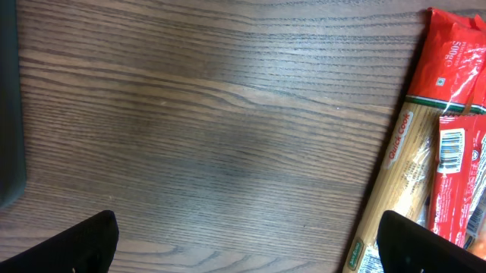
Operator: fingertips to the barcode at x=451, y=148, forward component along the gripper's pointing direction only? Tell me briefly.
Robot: Roughly 83 millimeters ahead of the tips.
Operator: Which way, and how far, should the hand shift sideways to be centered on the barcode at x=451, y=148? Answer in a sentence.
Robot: I'd say 149 millimeters to the right.
